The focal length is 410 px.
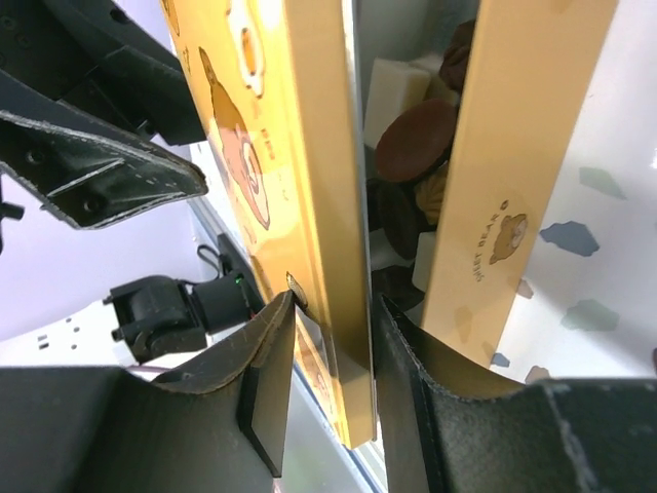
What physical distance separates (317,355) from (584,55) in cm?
12.2

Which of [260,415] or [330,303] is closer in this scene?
[260,415]

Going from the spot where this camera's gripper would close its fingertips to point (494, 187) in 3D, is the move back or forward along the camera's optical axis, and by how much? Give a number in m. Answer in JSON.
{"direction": "back", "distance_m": 0.034}

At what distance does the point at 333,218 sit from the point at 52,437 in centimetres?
7.5

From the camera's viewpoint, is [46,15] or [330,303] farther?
[46,15]

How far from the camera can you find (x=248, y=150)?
4.84 inches

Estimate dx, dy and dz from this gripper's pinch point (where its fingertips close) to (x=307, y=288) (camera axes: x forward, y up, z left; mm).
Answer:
(-29, 7, 7)

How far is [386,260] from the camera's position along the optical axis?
0.691 ft

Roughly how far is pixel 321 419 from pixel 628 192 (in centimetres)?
36.2

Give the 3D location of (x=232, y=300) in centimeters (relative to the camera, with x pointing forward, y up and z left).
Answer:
(47.0, -5.5, 12.1)

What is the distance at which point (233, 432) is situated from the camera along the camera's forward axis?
62 mm

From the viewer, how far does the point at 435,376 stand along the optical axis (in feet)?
0.240

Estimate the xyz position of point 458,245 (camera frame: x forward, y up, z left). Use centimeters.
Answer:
(12.1, 0.2, -3.6)

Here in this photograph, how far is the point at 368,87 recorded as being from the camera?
0.201 m

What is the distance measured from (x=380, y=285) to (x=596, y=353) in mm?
95

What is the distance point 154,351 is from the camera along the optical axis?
419 millimetres

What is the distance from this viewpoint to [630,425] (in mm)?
31

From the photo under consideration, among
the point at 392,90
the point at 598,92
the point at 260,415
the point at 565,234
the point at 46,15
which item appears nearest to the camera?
the point at 260,415

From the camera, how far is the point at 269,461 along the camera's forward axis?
90 millimetres

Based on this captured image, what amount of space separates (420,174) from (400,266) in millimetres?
66

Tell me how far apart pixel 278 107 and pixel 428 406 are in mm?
64

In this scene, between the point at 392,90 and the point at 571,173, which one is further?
the point at 392,90

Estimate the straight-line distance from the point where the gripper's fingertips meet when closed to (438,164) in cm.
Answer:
6.4

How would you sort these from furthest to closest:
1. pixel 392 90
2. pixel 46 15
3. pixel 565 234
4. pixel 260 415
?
1. pixel 46 15
2. pixel 392 90
3. pixel 565 234
4. pixel 260 415

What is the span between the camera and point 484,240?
127mm

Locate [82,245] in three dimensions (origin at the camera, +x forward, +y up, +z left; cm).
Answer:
(64.4, 1.1, 40.9)

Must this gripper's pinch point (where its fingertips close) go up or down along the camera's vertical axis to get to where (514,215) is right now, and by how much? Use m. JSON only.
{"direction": "up", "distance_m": 0.030}
